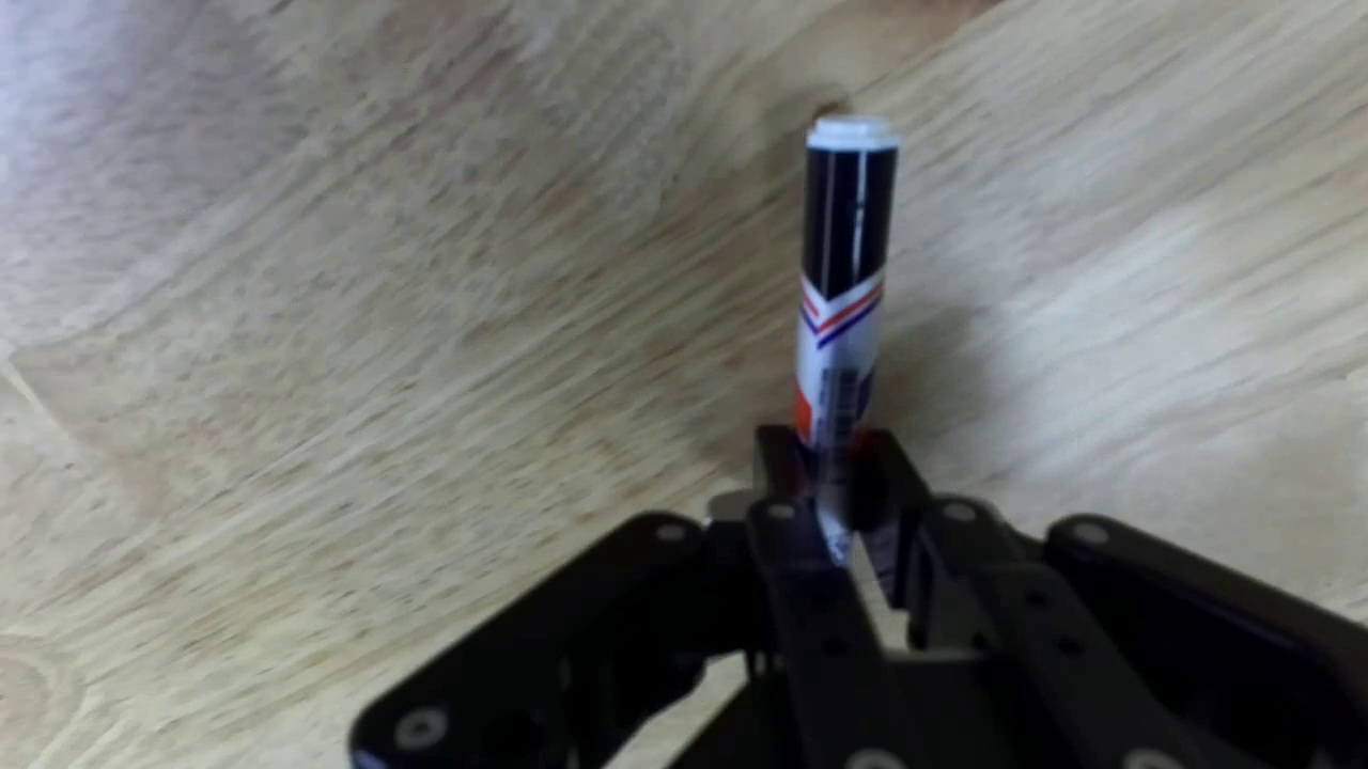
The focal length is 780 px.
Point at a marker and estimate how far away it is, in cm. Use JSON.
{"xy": [852, 142], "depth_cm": 12.7}
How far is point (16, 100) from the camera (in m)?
0.159
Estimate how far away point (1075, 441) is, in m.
0.174
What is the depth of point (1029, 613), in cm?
9.5
